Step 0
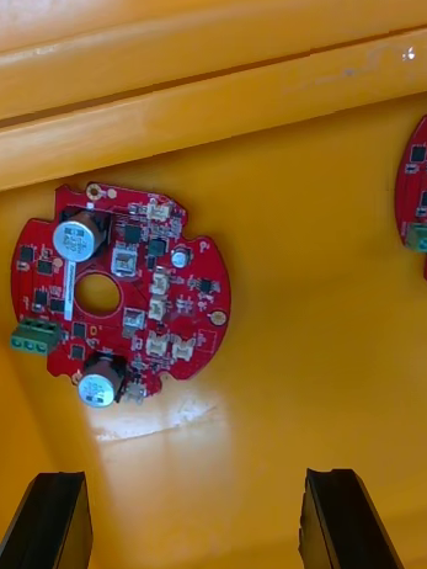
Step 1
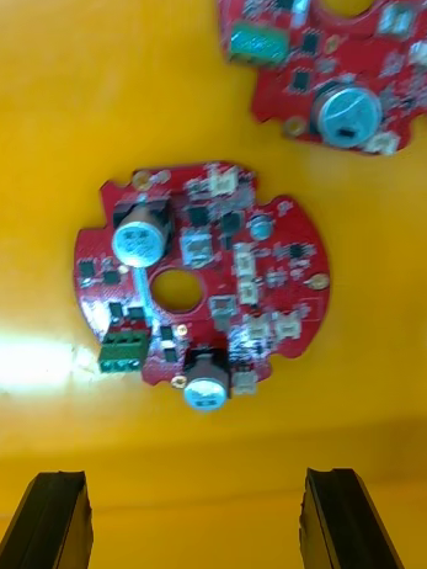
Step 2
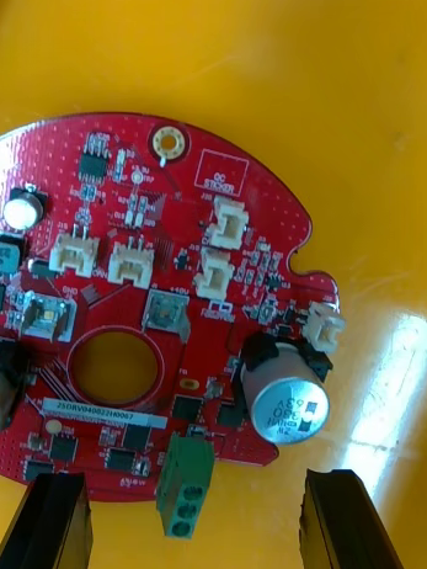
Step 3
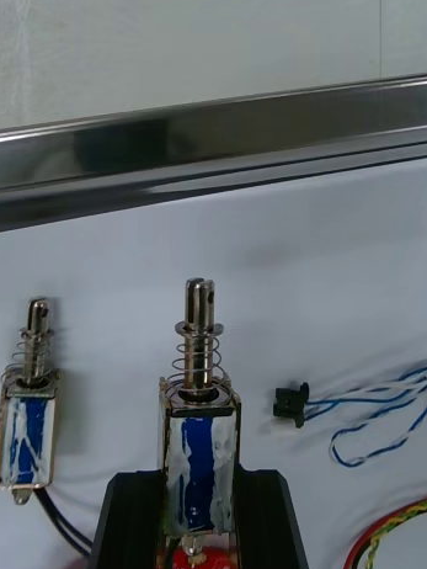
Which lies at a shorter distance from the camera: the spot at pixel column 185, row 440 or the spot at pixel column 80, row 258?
spot at pixel column 185, row 440
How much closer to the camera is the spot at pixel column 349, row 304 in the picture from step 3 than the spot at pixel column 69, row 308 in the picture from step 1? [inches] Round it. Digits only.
1
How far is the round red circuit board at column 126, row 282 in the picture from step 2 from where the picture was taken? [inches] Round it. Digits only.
4
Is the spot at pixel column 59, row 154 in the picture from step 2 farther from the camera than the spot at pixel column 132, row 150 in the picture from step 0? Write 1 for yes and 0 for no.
0
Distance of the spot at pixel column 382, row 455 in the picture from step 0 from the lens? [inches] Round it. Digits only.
10
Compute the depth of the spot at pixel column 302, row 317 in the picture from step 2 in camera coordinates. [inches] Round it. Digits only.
4
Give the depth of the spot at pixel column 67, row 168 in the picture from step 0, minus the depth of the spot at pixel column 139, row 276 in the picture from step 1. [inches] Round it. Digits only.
-2
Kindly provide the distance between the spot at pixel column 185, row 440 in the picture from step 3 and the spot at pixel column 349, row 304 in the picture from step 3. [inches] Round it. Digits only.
3
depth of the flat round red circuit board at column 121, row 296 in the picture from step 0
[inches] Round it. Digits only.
8
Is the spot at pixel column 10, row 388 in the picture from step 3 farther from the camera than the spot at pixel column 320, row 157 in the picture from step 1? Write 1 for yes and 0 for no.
0
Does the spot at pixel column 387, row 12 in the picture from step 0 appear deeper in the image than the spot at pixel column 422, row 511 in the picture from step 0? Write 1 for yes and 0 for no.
0
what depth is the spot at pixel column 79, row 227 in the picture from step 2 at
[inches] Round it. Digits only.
4
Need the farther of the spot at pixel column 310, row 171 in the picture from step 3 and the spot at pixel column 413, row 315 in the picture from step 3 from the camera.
spot at pixel column 413, row 315 in the picture from step 3
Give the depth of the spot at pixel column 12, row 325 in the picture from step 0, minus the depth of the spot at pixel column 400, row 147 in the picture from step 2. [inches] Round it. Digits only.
4
